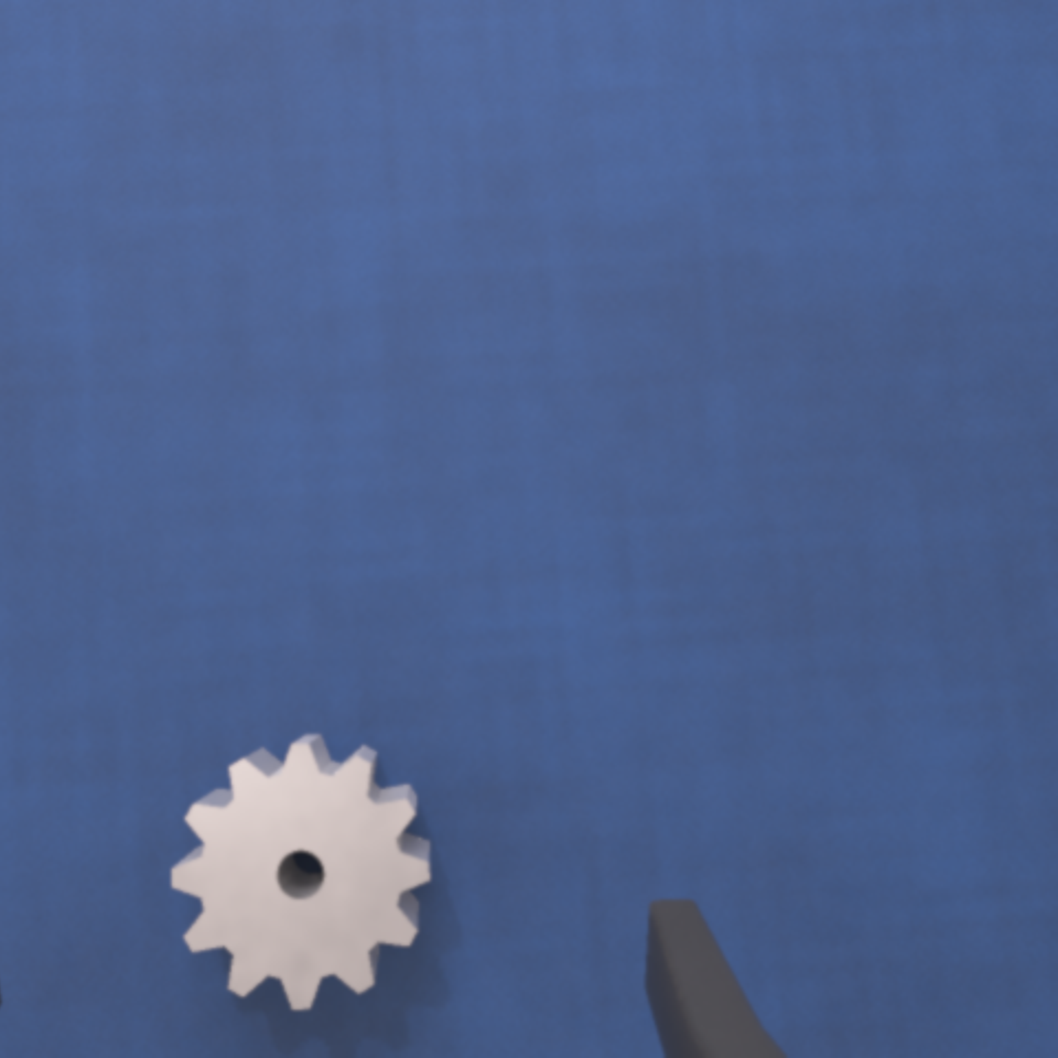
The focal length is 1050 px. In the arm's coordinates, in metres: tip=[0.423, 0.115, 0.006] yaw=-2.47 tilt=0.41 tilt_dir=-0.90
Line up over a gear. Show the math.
Gear: pixel (287, 898)
Going straight down, the gripper lands at: (341, 903)
Error right in the image ≈ -0.008 m
Error up in the image ≈ 0.001 m
Image right, in the arm's axes = (cos(yaw), sin(yaw)) = (cos(-2.47), sin(-2.47)) = (-0.783, -0.622)
Image up, in the arm's axes = (-sin(yaw), cos(yaw)) = (0.622, -0.783)
Move = error right · image right + error up · image up = -0.008 · (-0.783, -0.622) + 0.001 · (0.622, -0.783) = (0.007, 0.004) m
Target = tip + move = (0.423, 0.115) + (0.007, 0.004) = (0.430, 0.119) m
Distance to move = √(0.007² + 0.004²) = 0.008 m
Already lined up (within 0.02 m)? 0.008 < 0.02, so yes
